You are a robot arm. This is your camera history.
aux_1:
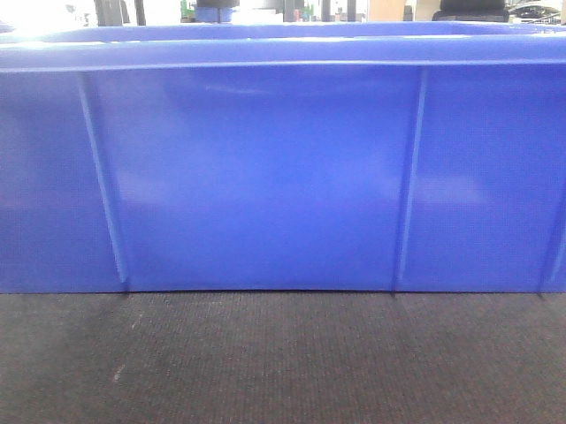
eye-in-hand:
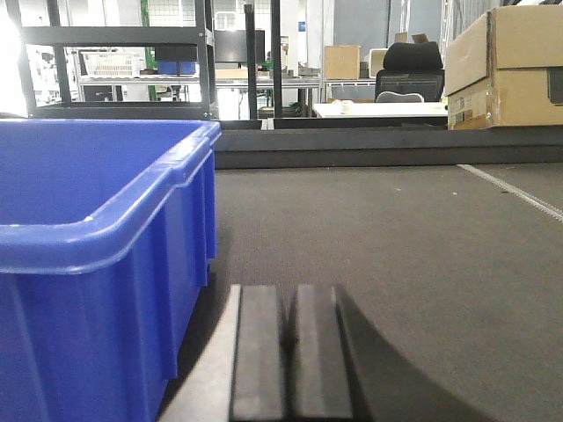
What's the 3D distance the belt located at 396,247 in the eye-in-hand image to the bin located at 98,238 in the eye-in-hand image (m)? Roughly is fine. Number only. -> 0.45
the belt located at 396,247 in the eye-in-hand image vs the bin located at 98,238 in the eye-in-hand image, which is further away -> belt
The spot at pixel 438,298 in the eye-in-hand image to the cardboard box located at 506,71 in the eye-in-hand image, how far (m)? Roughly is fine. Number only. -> 0.73
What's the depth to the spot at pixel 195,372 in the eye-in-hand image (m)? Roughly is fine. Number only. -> 0.08
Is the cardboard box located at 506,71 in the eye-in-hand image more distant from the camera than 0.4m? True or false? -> True
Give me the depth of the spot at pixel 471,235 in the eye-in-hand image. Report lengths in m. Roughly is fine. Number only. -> 0.61
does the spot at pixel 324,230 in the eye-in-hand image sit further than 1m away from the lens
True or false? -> False
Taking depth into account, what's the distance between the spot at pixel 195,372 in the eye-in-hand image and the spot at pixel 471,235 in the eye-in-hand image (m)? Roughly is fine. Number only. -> 0.59
